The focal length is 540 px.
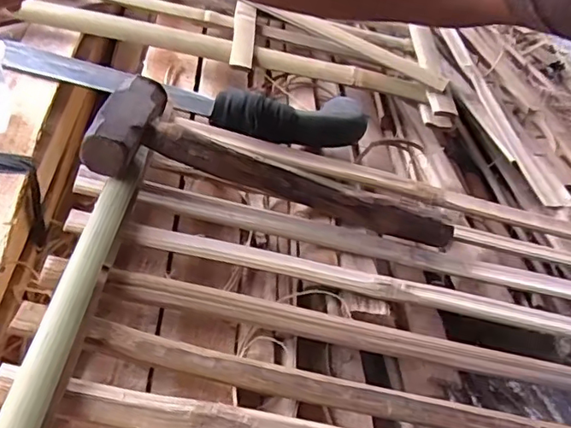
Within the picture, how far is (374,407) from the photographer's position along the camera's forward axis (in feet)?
1.081

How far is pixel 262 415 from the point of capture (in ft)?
0.978

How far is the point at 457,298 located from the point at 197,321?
185mm

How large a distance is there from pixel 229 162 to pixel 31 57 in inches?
8.91

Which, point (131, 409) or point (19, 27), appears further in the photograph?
point (19, 27)

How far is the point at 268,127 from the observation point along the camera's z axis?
46.2 centimetres

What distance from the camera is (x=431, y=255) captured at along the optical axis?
0.424m

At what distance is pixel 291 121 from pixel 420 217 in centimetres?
13.5

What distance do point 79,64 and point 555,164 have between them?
54.8cm

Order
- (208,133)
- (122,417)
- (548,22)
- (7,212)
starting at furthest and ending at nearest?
(208,133)
(7,212)
(122,417)
(548,22)

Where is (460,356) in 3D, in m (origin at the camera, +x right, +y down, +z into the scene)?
(0.117, 0.096, 0.370)

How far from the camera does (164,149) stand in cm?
37.4

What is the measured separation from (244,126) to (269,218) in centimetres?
9.6

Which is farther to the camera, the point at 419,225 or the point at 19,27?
the point at 19,27

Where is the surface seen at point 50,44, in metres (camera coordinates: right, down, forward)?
(-0.220, -0.158, 0.502)

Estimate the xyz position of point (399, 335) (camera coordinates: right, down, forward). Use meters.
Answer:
(0.076, 0.081, 0.366)

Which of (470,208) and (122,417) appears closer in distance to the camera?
(122,417)

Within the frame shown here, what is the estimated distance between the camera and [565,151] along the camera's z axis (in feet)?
2.296

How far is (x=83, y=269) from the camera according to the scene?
307 millimetres

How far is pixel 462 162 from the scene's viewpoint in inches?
24.96

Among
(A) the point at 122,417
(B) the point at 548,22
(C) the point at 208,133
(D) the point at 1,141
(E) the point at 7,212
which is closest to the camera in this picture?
(B) the point at 548,22

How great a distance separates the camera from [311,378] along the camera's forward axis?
327 mm

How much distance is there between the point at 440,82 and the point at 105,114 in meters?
0.370
